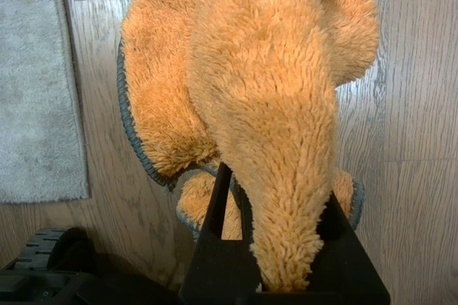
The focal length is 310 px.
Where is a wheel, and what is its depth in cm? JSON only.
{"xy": [57, 250], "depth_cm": 48.6}
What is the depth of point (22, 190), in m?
0.547
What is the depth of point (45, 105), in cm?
52.2
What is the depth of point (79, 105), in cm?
53.6
